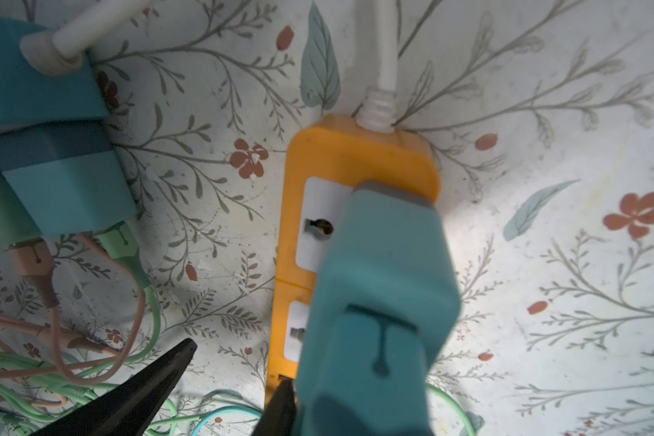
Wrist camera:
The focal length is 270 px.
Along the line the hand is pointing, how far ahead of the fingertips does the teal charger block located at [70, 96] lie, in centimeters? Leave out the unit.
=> 6.3
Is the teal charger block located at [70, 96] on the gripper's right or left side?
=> left
